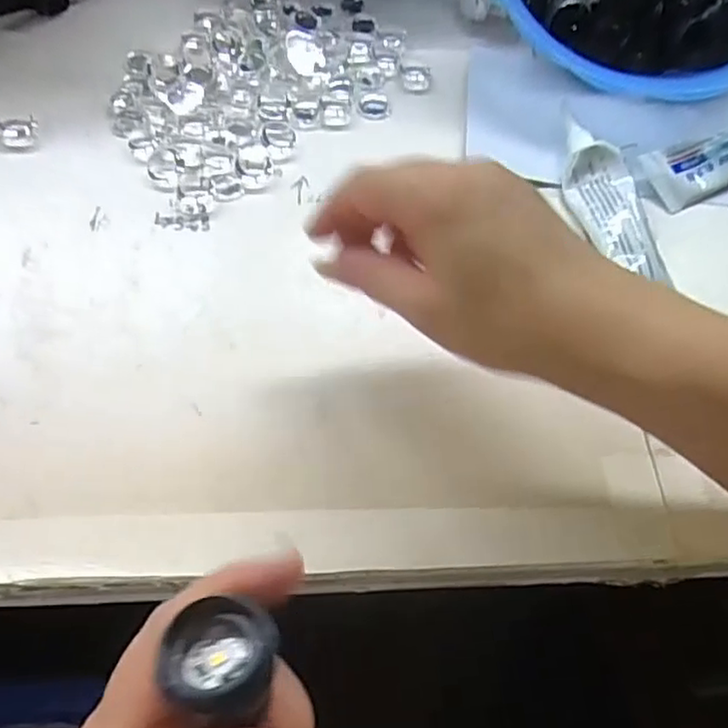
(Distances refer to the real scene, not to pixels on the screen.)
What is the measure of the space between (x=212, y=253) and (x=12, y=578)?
0.179 metres

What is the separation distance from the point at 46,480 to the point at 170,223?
152 millimetres

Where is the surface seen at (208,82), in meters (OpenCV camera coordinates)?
(-0.096, -0.175, 0.411)

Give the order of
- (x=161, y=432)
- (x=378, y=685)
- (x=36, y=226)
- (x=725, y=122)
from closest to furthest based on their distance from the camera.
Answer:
(x=161, y=432), (x=36, y=226), (x=725, y=122), (x=378, y=685)

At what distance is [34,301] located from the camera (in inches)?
12.96

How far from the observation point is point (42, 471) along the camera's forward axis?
28.5 cm

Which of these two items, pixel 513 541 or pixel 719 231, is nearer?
pixel 513 541

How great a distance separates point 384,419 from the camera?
0.303 meters

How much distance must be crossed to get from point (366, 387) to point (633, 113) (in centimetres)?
26.4

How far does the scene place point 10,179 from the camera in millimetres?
372

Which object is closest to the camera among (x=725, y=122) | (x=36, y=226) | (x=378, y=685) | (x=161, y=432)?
(x=161, y=432)

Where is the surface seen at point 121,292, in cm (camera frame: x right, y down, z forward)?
(-12.3, -3.6, 33.5)

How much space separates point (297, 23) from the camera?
0.447 metres

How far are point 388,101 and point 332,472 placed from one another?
0.246 m

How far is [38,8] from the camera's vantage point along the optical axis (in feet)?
1.478

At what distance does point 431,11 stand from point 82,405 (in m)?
0.363

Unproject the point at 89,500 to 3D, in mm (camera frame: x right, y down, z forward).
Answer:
(-117, 58, 283)

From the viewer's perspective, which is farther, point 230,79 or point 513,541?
point 230,79

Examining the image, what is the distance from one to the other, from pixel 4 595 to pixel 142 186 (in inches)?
8.71

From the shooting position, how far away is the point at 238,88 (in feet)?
1.339

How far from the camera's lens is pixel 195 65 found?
417 millimetres

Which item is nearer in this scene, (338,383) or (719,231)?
(338,383)

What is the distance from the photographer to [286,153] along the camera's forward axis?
39.0 cm
